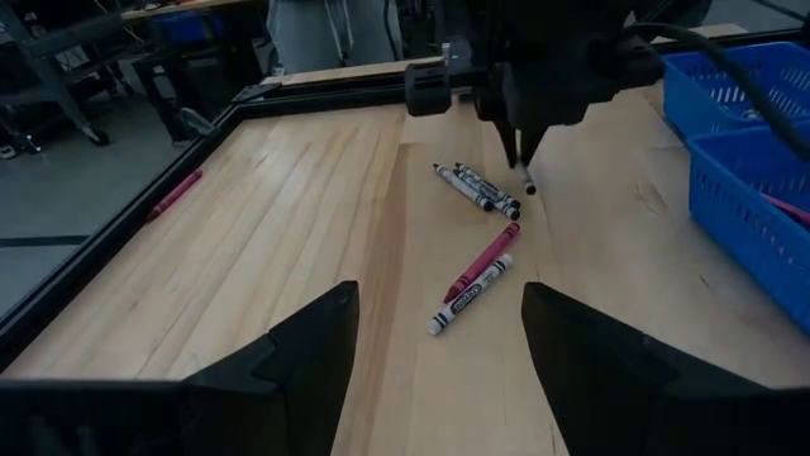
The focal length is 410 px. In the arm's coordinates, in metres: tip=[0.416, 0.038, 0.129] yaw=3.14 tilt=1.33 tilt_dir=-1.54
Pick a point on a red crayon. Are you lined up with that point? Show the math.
Red crayon: at (496, 248)
Where the gripper would land if it went straight down: below the image
Offset right in the image ≈ 0.039 m
Offset up in the image ≈ 0.163 m
Image right, in the arm's axes = (cos(yaw), sin(yaw)) = (cos(3.14), sin(3.14)) = (-1.000, 0.002)
Image up, in the arm's axes = (-sin(yaw), cos(yaw)) = (-0.002, -1.000)
Move = offset right · image right + offset up · image up = 0.039 · (-1.000, 0.002) + 0.163 · (-0.002, -1.000) = (-0.039, -0.163) m
Goal = tip + move = (0.416, 0.038) + (-0.039, -0.163) = (0.377, -0.125) m
Length of the move = √((-0.039)² + (-0.163)²) = 0.168 m
Lined up (within 0.02 m)? 0.168 ≥ 0.02, so no
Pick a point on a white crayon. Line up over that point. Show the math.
White crayon: at (446, 316)
Where the gripper would land if it went straight down: below the image
Offset right in the image ≈ -0.003 m
Offset up in the image ≈ 0.105 m
Image right, in the arm's axes = (cos(yaw), sin(yaw)) = (cos(3.14), sin(3.14)) = (-1.000, 0.002)
Image up, in the arm's axes = (-sin(yaw), cos(yaw)) = (-0.002, -1.000)
Move = offset right · image right + offset up · image up = -0.003 · (-1.000, 0.002) + 0.105 · (-0.002, -1.000) = (0.003, -0.105) m
Goal = tip + move = (0.416, 0.038) + (0.003, -0.105) = (0.419, -0.067) m
Length of the move = √(0.003² + (-0.105)²) = 0.105 m
Already lined up (within 0.02 m)? 0.105 ≥ 0.02, so no
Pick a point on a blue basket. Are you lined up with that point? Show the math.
Blue basket: at (706, 105)
Where the gripper would land if it went straight down: below the image
Offset right in the image ≈ 0.227 m
Offset up in the image ≈ 0.250 m
Image right, in the arm's axes = (cos(yaw), sin(yaw)) = (cos(3.14), sin(3.14)) = (-1.000, 0.002)
Image up, in the arm's axes = (-sin(yaw), cos(yaw)) = (-0.002, -1.000)
Move = offset right · image right + offset up · image up = 0.227 · (-1.000, 0.002) + 0.250 · (-0.002, -1.000) = (-0.228, -0.250) m
Goal = tip + move = (0.416, 0.038) + (-0.228, -0.250) = (0.188, -0.212) m
Length of the move = √((-0.228)² + (-0.250)²) = 0.338 m
Lined up (within 0.02 m)? 0.338 ≥ 0.02, so no
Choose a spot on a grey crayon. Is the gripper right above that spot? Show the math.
Grey crayon: at (443, 171)
Where the gripper would land if it went straight down: below the image
Offset right in the image ≈ 0.009 m
Offset up in the image ≈ 0.279 m
Image right, in the arm's axes = (cos(yaw), sin(yaw)) = (cos(3.14), sin(3.14)) = (-1.000, 0.002)
Image up, in the arm's axes = (-sin(yaw), cos(yaw)) = (-0.002, -1.000)
Move = offset right · image right + offset up · image up = 0.009 · (-1.000, 0.002) + 0.279 · (-0.002, -1.000) = (-0.010, -0.279) m
Goal = tip + move = (0.416, 0.038) + (-0.010, -0.279) = (0.406, -0.241) m
Length of the move = √((-0.010)² + (-0.279)²) = 0.279 m
Lined up (within 0.02 m)? 0.279 ≥ 0.02, so no
